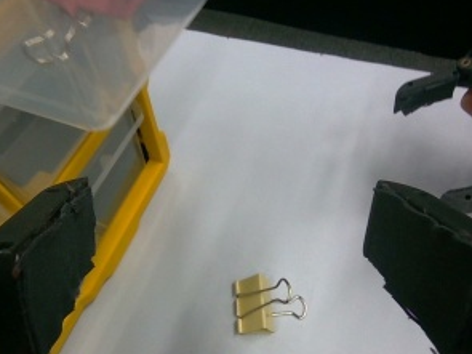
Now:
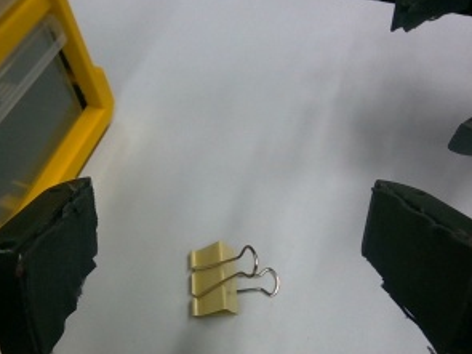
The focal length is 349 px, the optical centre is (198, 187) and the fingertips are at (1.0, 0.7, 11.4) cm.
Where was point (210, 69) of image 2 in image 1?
[246, 126]
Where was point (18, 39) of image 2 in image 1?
[114, 122]
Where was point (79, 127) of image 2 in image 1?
[143, 178]
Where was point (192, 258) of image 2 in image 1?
[236, 286]
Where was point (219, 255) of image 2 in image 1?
[259, 285]
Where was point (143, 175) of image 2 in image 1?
[193, 216]
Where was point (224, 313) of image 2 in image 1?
[263, 331]
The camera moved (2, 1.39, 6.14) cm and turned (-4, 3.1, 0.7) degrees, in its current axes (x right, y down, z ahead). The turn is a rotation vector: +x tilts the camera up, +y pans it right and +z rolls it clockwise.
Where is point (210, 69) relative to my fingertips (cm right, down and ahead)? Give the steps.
In image 1: (246, 126)
Lens distortion: small
Without the rotation = (246, 126) rotated by (4, -3.1, -0.7) degrees = (227, 101)
Shift in y = 101 - 69 = 32 px
Pixels from centre = 101 - 187 = -86 px
Depth = (focal length * move down - pixels from centre * move ahead) / shift = (349 * 1.39 - (-86) * 6.14) / 32 = (485.11 - (-528.04)) / 32 = 1013.15 / 32 = 31.7 cm
Right of the camera = (x - centre x) * depth / focal length = (210 - 198) * 31.7 / 349 = 1.1 cm
Down from the camera = (y - centre y) * depth / focal length = (69 - 187) * 31.7 / 349 = -10.7 cm
Offset = (right, down, depth) - fingertips = (1.1, -10.7, 31.7) - (1.0, 0.7, 11.4) = (0.1, -11.4, 20.3) cm
Between the fingers? no
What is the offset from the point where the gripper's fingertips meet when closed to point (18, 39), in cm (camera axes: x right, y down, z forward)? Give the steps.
In image 1: (114, 122)
Lens distortion: small
Without the rotation = (114, 122) rotated by (4, -3.1, -0.7) degrees = (91, 96)
Shift in x = 91 - 18 = 73 px
Pixels from centre = 91 - 198 = -107 px
Depth = (focal length * move right - pixels from centre * move ahead) / shift = (349 * 2 - (-107) * 6.14) / 73 = (698 - (-656.98)) / 73 = 1354.98 / 73 = 18.6 cm
Right of the camera ~ -9.7 cm
Down from the camera ~ -8.0 cm
Offset = (right, down, depth) - fingertips = (-9.7, -8.0, 18.6) - (1.0, 0.7, 11.4) = (-10.7, -8.7, 7.2) cm
Between the fingers? no
